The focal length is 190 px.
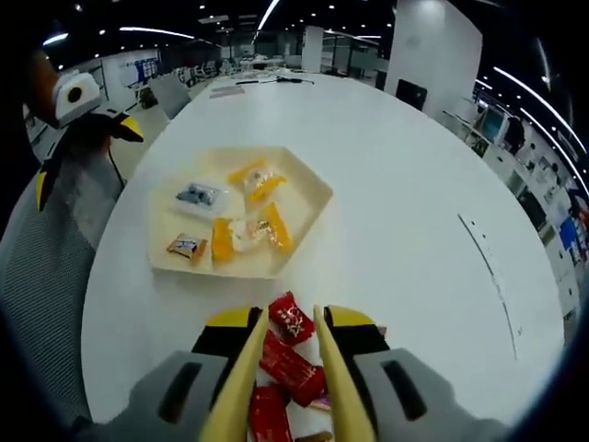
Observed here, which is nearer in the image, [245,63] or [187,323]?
[187,323]

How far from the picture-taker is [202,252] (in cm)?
17.8

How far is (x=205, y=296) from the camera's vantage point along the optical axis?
15.7cm

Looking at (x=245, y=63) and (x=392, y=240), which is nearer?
(x=392, y=240)

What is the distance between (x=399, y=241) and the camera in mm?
208

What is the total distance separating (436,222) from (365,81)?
5751 millimetres

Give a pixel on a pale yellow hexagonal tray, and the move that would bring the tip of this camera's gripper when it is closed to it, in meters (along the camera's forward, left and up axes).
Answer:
(308,190), offset (0.100, -0.009, 0.095)

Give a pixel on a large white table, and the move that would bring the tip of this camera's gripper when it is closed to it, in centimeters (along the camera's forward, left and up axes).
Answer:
(405, 184), offset (15.8, -18.2, 12.1)

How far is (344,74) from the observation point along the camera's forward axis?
4.31 metres

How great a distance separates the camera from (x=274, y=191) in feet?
0.76

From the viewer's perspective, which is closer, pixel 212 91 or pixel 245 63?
pixel 212 91

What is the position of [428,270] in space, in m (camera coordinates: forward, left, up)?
(0.183, -0.161, -0.055)

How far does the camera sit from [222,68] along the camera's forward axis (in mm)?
4315

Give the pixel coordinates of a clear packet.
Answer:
[196, 195]

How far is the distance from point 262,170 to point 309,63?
6067 mm

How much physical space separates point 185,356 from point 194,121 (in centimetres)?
55.4

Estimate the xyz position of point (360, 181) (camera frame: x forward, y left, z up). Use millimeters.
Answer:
(277, -104, 63)

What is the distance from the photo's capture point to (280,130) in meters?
0.38

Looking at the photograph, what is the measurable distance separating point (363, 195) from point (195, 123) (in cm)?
44.9

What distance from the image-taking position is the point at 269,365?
113 millimetres
